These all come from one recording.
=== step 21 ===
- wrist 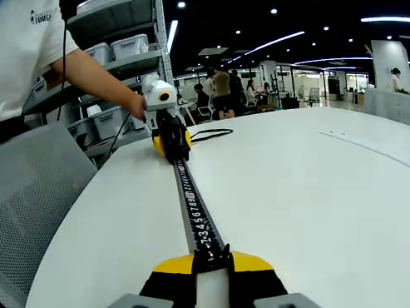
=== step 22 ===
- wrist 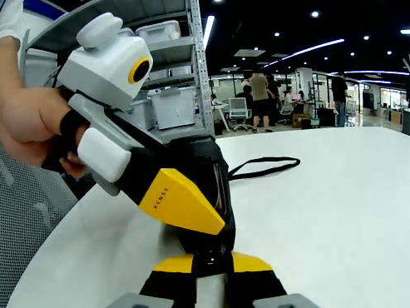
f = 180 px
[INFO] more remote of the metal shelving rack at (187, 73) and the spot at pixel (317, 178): the metal shelving rack at (187, 73)
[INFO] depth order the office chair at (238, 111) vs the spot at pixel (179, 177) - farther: the office chair at (238, 111)
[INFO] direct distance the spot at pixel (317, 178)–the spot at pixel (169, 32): 1208 millimeters
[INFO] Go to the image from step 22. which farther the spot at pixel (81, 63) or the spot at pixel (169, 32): the spot at pixel (169, 32)
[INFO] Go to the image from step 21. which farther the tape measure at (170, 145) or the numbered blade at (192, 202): the tape measure
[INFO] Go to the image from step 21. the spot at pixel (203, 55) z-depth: 5441 millimeters
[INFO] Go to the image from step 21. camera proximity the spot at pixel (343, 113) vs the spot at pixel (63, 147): the spot at pixel (63, 147)
